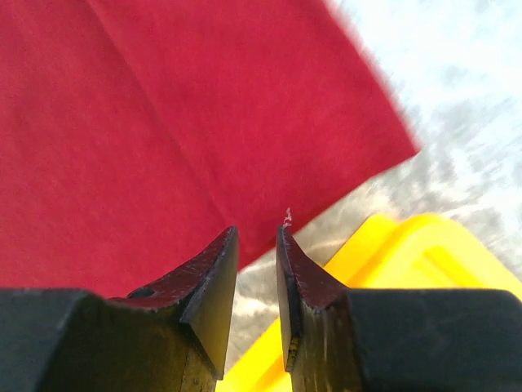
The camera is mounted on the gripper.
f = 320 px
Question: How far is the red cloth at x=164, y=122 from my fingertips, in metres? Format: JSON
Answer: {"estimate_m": 0.080}

